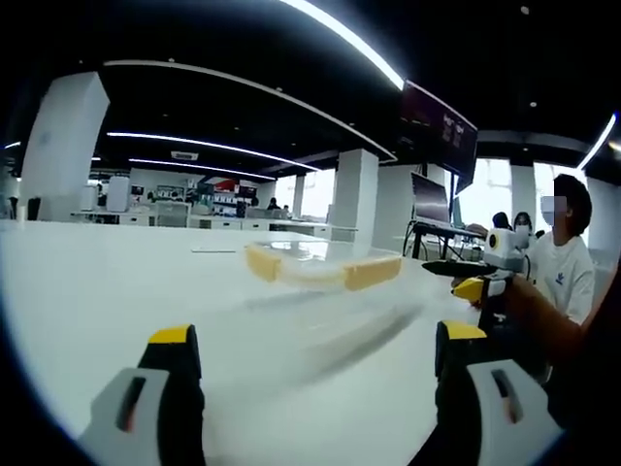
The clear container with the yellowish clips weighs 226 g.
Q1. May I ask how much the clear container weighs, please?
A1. The clear container weighs 226 g.

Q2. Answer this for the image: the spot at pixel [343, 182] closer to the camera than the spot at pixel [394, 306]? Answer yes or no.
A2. No.

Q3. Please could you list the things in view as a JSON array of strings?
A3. ["clear container with yellowish clips", "white table", "gripper fingers with yellow tips", "handheld gripper device", "person in a white T-shirt", "screens", "white pillars", "ceiling lights", "windows", "desks"]

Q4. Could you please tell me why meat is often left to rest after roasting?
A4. Resting lets the juices settle back through the meat, so it stays moister when sliced.

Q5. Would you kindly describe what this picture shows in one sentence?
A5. A wide-angle view from a gripper shows a clear container with yellowish clips above a white table in a large office, with a person in a white T-shirt on the right holding another gripper device.

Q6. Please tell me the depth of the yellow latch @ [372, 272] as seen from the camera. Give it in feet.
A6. Somewhere near 0.7 ft.

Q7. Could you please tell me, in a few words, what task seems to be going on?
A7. Handling a clear container with grippers

